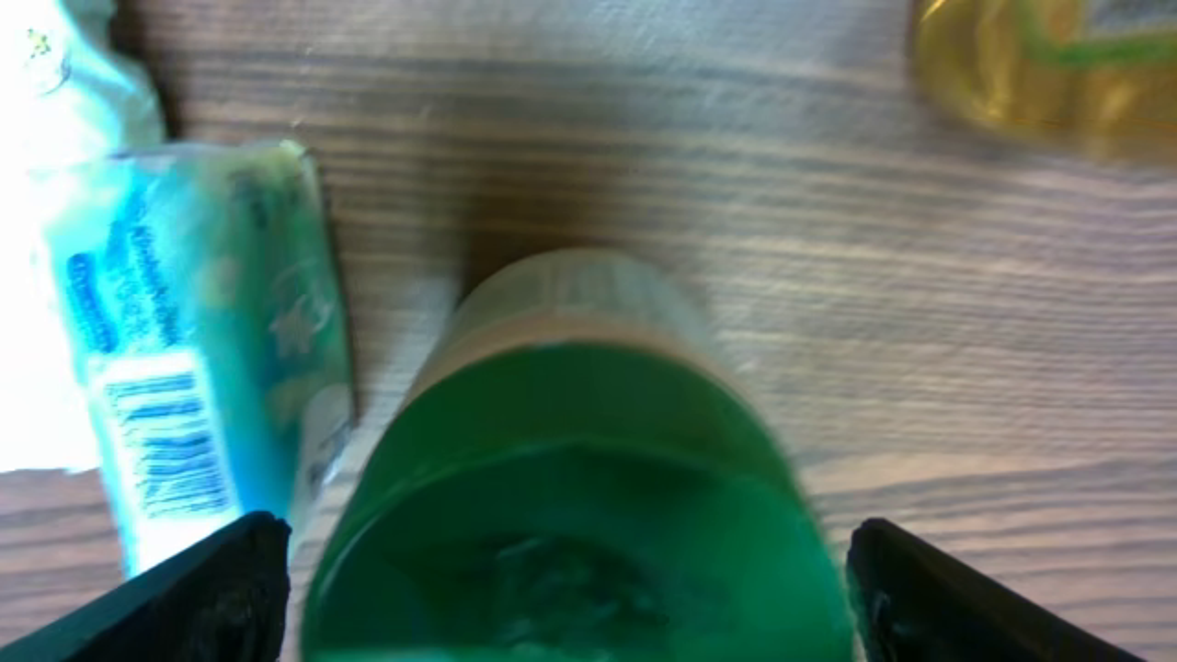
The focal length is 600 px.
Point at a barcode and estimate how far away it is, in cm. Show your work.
Location: (160, 416)
Opposite edges: (114, 448), (217, 426)
Span in the image = √((217 - 114)² + (448 - 426)²) = 105 px
Actual span ≈ 1.6 cm
Distance from the camera = focal length × actual span / span in the image = 600 × 1.6 / 105 = 9.1 cm
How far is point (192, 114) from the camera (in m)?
0.127
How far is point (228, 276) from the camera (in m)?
0.092
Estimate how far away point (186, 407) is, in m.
0.092
